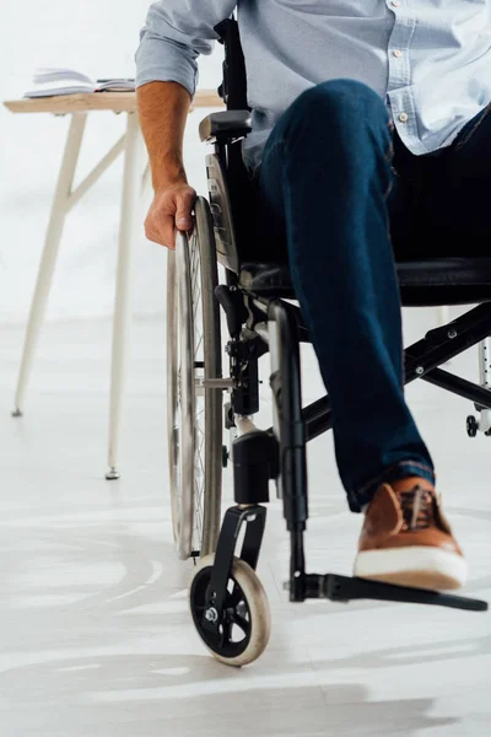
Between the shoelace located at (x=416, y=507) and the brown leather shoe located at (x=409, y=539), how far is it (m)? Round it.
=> About 0.04 metres.
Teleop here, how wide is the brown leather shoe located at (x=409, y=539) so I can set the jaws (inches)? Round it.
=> Around 5 inches, I'd say.
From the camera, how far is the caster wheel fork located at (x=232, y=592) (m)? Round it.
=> Close to 2.35 metres.
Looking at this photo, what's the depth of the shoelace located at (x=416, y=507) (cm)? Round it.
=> Approximately 201 centimetres.
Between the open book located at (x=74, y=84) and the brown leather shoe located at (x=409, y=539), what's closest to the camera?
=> The brown leather shoe is closer.
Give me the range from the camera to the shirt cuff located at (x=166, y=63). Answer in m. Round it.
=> Estimated at 2.70 metres.
